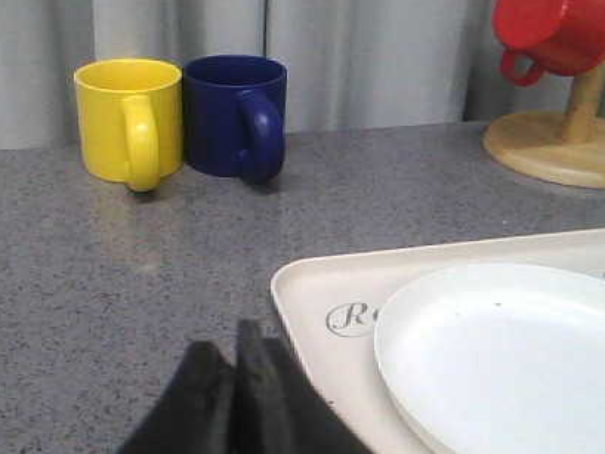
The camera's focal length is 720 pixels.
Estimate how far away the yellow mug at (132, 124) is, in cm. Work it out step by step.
Physical size ≈ 8.4 cm
Endpoints: (79, 124), (181, 124)
Size in pixels = 181 - 79 = 102 px
Distance from the camera = focal length · physical size / size in pixels = 720 · 8.4 / 102 = 59.3 cm
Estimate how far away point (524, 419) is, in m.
0.362
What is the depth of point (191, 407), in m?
0.096
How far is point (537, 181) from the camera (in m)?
0.604
